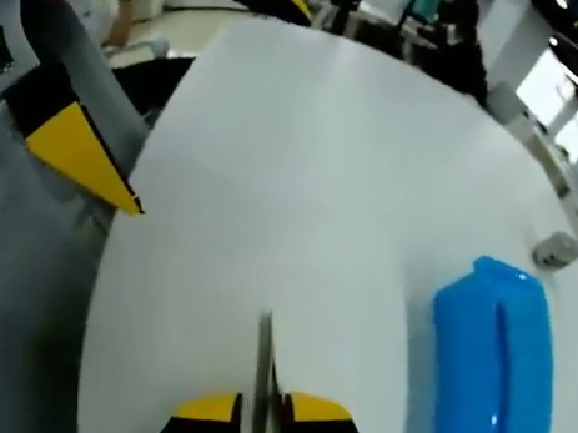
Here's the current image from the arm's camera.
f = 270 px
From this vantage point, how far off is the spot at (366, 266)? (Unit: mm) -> Its depth is about 177 mm.
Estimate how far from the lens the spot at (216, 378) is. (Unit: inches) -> Close to 4.5 in.
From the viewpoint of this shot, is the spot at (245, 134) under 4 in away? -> Nope
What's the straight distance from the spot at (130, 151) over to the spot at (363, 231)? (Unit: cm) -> approx 19.1 cm
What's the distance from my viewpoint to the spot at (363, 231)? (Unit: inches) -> Roughly 7.6 in from the viewpoint.
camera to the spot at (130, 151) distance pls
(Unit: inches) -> I'd estimate 7.1 in.
